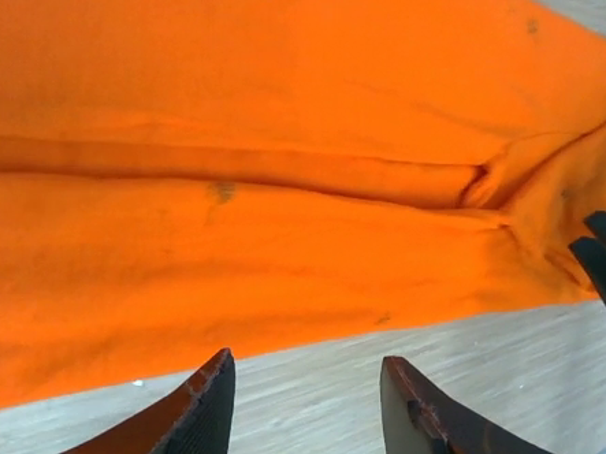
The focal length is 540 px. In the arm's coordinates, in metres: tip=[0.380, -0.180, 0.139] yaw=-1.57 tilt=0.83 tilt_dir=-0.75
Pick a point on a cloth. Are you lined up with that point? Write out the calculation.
Cloth: pixel (155, 163)
Where the gripper would land if lowered straight down: (150, 264)
Error right in the picture ≈ 0.006 m
Error up in the picture ≈ 0.044 m
Picture right, in the arm's axes = (cos(yaw), sin(yaw)) = (cos(-1.57), sin(-1.57)) = (0.001, -1.000)
Picture up, in the arm's axes = (-sin(yaw), cos(yaw)) = (1.000, 0.001)
Move = error right × picture right + error up × picture up = 0.006 × (0.001, -1.000) + 0.044 × (1.000, 0.001) = (0.044, -0.006) m
Goal = tip + move = (0.380, -0.180) + (0.044, -0.006) = (0.424, -0.186) m
Distance to move = √(0.044² + (-0.006)²) = 0.044 m
Lined up (within 0.02 m)? 0.044 ≥ 0.02, so no
